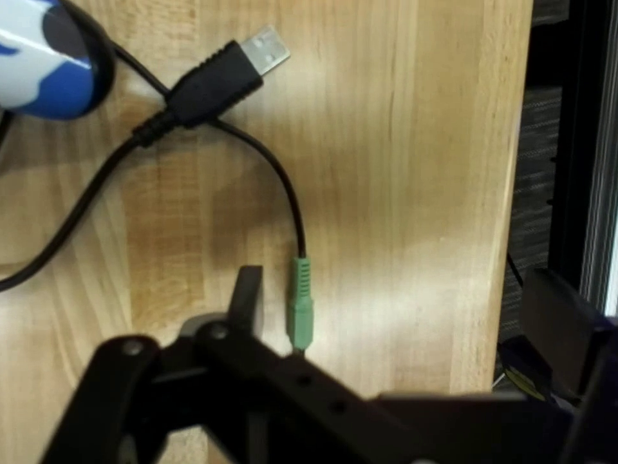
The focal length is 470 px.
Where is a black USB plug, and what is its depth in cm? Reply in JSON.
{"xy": [212, 87], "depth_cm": 15.2}
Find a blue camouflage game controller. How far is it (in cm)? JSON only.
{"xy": [12, 53], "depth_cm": 11.6}
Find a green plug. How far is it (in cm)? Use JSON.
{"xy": [301, 303], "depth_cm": 18.1}
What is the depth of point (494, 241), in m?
0.20
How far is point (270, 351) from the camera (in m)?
0.10
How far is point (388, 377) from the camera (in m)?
0.21
